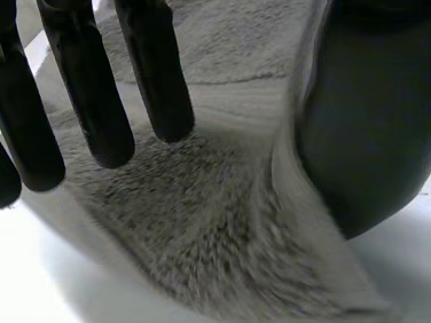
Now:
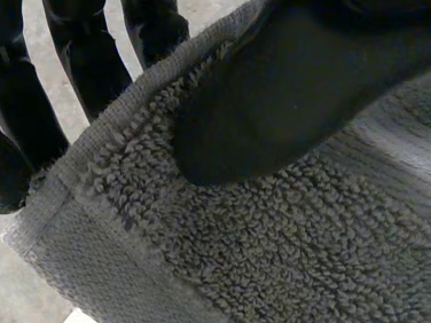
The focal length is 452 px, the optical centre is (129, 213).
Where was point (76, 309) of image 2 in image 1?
out of view
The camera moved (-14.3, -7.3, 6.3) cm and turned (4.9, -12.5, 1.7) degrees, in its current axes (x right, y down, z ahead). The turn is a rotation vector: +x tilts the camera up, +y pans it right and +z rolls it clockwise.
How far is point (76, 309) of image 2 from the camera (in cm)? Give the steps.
Same point in image 1: out of view, so can't triangulate
Estimated depth ≈ 63.5 cm
